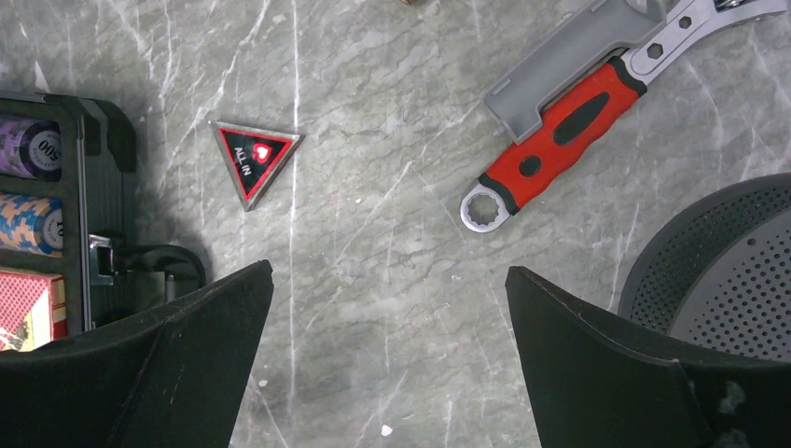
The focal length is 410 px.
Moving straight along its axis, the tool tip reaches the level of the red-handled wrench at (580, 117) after 12.3cm.
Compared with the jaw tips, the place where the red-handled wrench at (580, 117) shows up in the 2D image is higher.
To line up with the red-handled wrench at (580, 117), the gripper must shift right.
